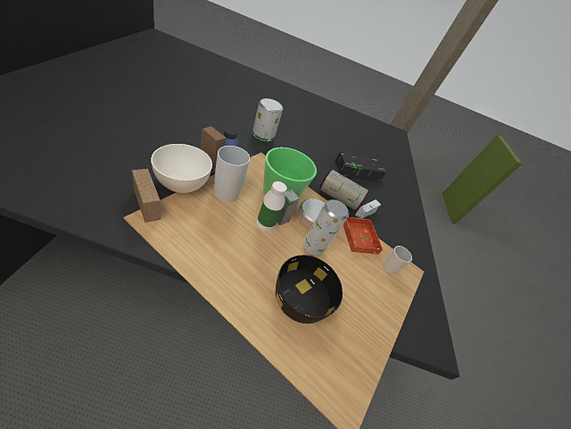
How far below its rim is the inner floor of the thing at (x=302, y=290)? about 4.3 cm
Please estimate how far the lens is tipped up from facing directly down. about 46°
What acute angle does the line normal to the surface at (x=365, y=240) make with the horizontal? about 90°
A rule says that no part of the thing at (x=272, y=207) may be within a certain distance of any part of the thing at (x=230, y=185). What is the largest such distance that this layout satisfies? about 6.8 cm
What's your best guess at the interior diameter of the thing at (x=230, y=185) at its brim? about 6.6 cm
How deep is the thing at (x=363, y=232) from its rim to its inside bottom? about 1.8 cm
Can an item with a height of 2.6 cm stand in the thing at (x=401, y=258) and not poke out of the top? yes
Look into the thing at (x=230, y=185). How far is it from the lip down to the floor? about 11.2 cm
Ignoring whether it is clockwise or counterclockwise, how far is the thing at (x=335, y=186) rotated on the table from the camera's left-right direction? about 29°
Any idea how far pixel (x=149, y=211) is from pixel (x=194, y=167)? about 18.2 cm
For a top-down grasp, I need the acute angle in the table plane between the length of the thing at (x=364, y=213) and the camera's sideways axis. about 39°
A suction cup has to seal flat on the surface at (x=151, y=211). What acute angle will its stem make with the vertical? about 90°
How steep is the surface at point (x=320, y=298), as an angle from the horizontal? about 0°
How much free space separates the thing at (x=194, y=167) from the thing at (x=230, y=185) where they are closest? about 0.9 cm
